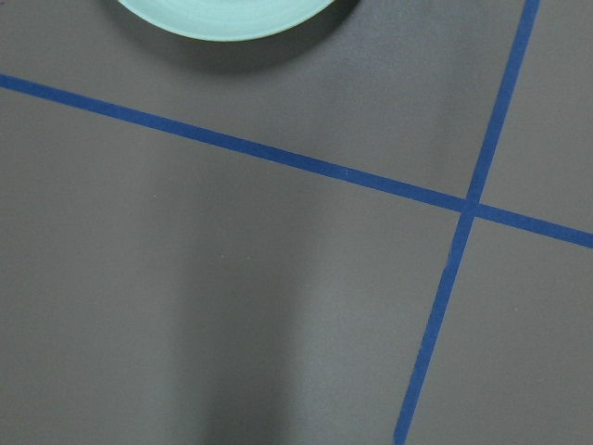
The z-distance from the camera to pixel (429, 16) is 12 in.
The scene depth at pixel (160, 223) is 13 in.
From the viewpoint of this photo, pixel (424, 429) is 13 in away.
The camera is separated from pixel (33, 379) by 14 in.
Pixel (465, 354) sits 13 in from the camera.
The photo places pixel (23, 410) at a depth of 14 in.
In this image, the depth of pixel (525, 375) is roughly 13 in.
